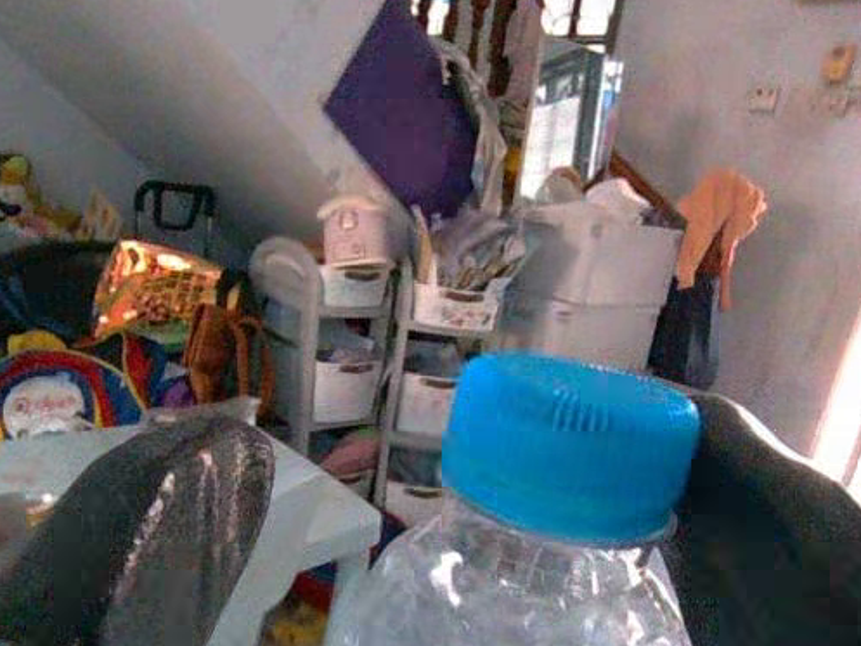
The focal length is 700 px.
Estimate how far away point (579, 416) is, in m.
0.078
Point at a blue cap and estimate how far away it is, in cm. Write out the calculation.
Location: (565, 447)
Opposite edges: (450, 420), (686, 479)
Size in the image = sqrt((686 - 450)^2 + (479 - 420)^2) = 243 px
Physical size ≈ 2.9 cm
Distance from the camera = focal length * physical size / size in the image = 700 * 2.9 / 243 = 8.4 cm
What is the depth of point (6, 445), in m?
1.088
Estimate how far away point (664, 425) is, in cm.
7.7
